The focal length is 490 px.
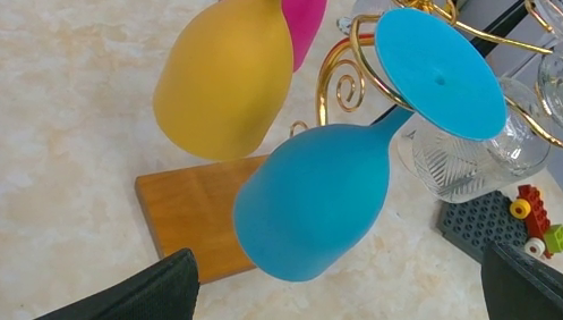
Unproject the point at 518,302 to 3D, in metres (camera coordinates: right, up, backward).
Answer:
(0.057, -0.034, -0.110)

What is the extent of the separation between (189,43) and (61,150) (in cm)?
27.1

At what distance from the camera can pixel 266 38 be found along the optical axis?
0.942 ft

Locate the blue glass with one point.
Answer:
(316, 198)

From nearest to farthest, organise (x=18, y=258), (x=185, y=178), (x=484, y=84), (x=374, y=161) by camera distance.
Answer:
(x=484, y=84), (x=374, y=161), (x=18, y=258), (x=185, y=178)

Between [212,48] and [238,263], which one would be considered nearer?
[212,48]

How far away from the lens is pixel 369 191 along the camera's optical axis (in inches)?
10.59

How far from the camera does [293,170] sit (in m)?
0.28

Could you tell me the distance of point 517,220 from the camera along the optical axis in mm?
684

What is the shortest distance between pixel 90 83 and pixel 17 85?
0.220ft

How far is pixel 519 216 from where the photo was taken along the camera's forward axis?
669 millimetres

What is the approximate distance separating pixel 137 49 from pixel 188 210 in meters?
0.23

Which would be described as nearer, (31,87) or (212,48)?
(212,48)

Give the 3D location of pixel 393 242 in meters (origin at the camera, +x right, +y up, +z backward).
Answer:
(0.142, -0.104, -0.602)

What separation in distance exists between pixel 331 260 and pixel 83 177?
0.31 m

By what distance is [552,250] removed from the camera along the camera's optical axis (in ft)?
2.19

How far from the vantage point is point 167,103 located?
0.33 meters

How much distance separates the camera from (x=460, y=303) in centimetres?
58.8
